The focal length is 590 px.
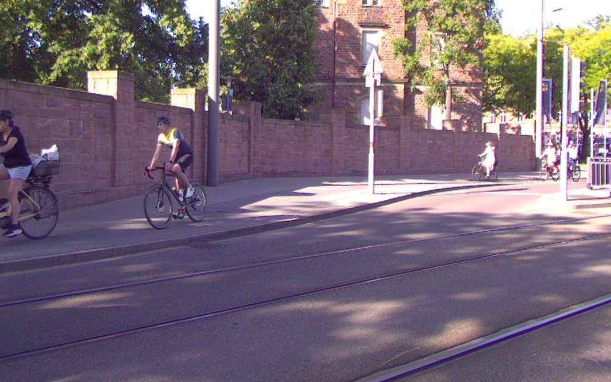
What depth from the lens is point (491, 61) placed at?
63234 millimetres

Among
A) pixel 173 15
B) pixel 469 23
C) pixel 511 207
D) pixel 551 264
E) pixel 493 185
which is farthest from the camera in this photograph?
pixel 469 23

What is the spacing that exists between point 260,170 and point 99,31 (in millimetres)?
14042

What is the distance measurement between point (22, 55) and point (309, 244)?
33405 millimetres

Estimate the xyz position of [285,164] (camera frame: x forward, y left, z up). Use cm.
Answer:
(2279, 78, 98)

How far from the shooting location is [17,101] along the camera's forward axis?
31.0 feet

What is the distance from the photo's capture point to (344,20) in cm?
4347

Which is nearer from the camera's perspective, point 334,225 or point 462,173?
point 334,225

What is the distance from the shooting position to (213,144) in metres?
16.8

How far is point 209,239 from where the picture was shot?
938 cm

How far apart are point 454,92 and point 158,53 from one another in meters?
20.0

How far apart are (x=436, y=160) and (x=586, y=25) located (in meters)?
38.1

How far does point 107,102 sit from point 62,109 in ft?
4.85

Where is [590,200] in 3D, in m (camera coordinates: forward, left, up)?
(17.01, -7.42, -0.19)

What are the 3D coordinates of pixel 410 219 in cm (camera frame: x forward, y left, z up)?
(1217, -203, -53)

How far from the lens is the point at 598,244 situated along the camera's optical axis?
32.7 feet

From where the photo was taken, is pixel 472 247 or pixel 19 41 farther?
pixel 19 41

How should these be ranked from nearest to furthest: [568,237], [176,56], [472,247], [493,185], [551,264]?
[551,264] → [472,247] → [568,237] → [493,185] → [176,56]

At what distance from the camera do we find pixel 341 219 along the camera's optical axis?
12017 mm

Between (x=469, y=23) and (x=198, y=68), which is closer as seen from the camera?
(x=198, y=68)

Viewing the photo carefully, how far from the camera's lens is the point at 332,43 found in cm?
4357

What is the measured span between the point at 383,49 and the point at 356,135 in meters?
19.9

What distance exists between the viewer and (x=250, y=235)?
9577 millimetres
